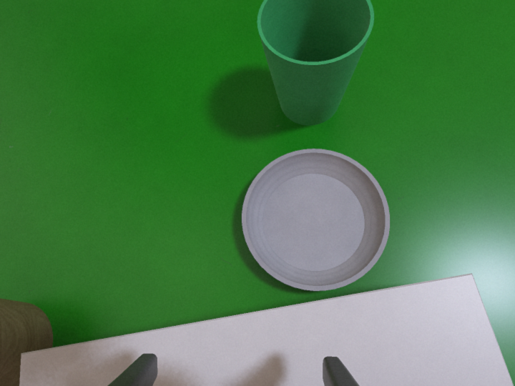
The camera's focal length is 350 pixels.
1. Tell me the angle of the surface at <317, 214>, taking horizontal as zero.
0°.
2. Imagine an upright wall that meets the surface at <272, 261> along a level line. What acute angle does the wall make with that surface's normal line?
51°.
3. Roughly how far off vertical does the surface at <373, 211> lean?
41°.
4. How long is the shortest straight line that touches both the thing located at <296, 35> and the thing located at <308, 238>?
0.028 metres.
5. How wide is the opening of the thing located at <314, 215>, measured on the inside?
0.100 metres.
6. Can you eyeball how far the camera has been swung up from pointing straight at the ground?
20°.
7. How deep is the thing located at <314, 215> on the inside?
0.015 metres.
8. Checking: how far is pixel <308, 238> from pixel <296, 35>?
0.157 metres.
